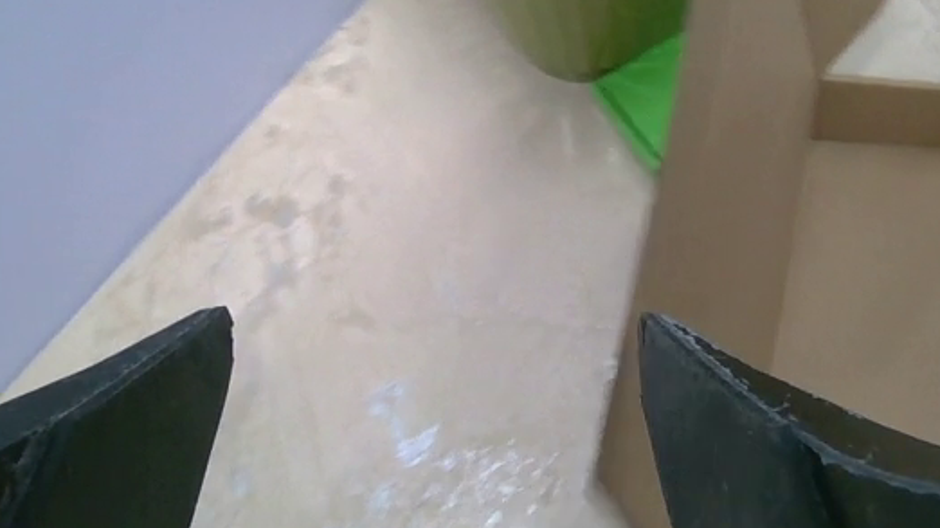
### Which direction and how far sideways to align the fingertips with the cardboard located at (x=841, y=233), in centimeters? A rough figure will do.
right by 24 centimeters

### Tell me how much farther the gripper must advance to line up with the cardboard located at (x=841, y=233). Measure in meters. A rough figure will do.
~0.20 meters

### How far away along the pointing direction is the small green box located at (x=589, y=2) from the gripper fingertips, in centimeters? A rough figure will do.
~28 centimeters

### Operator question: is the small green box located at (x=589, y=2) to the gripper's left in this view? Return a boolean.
false

